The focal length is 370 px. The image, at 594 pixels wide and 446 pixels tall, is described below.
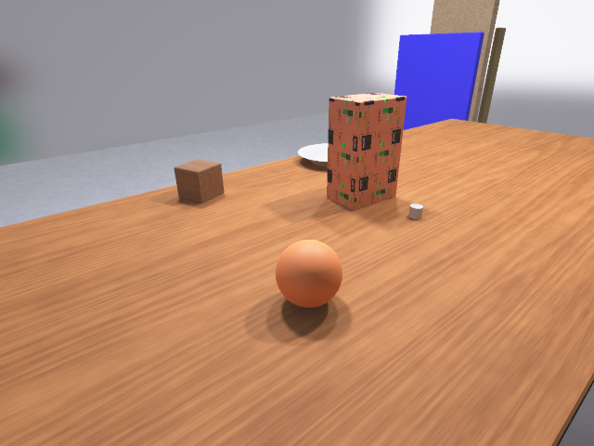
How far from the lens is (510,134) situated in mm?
1054

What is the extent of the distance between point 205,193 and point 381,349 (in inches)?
16.17

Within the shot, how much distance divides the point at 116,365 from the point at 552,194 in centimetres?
69.7

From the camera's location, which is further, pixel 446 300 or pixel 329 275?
pixel 446 300

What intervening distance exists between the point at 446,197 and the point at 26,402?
60.7 cm

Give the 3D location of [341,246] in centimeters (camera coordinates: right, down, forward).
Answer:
(5.8, 3.1, 48.0)

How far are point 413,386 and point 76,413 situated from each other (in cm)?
25.0

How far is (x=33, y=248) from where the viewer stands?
0.49 meters

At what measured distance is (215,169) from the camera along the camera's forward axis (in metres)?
0.63

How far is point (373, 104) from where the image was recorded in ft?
1.73

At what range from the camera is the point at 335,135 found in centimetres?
57.3

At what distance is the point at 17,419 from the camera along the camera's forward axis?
0.26 m

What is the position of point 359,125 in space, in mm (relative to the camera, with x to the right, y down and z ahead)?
(90, -139, 527)

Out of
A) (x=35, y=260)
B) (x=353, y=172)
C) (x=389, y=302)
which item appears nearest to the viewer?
(x=389, y=302)

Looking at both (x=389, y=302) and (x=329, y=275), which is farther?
(x=389, y=302)

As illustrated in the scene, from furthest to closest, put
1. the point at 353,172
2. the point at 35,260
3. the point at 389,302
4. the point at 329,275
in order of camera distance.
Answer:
the point at 353,172 → the point at 35,260 → the point at 389,302 → the point at 329,275

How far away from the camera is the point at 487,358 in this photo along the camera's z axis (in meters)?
0.31

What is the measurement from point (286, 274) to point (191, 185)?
33.9cm

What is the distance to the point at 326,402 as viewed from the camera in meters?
0.27

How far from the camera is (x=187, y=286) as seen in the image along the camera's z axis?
1.328ft

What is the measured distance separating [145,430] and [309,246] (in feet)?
0.63

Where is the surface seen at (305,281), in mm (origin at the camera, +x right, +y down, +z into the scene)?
(8, 53, 333)
